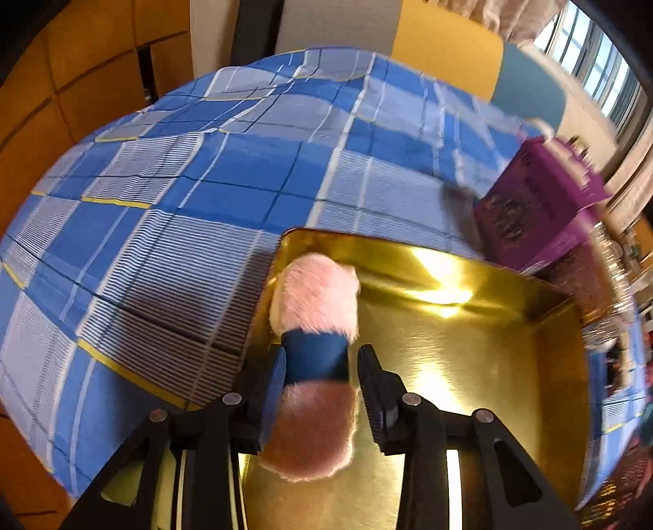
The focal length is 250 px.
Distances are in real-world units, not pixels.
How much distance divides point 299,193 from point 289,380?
18.5 centimetres

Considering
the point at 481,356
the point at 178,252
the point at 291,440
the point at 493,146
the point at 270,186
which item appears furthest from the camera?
the point at 493,146

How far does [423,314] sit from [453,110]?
51.7 centimetres

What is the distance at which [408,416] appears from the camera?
6.6 cm

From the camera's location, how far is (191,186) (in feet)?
0.760

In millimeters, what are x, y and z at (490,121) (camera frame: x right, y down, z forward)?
(504, -486, 498)

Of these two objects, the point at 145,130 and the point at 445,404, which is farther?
the point at 145,130

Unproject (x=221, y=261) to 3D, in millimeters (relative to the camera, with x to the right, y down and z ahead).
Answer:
(-81, -19, 193)

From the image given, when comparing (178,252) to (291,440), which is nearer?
(291,440)

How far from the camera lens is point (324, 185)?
0.800ft

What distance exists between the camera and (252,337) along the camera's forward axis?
0.117 metres

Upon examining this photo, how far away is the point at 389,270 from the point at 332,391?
9.6 cm

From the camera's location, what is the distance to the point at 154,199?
0.220m

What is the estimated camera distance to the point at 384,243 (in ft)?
0.499

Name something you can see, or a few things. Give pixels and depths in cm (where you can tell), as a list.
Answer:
- shiny gold metal tray [490, 367]: 16.7 cm
- purple cardboard box [527, 216]: 17.4 cm
- dark blue paper band [314, 347]

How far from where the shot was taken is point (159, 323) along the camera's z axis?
0.531 ft

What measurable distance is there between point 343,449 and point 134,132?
0.536 metres

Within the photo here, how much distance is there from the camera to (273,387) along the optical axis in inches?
3.28
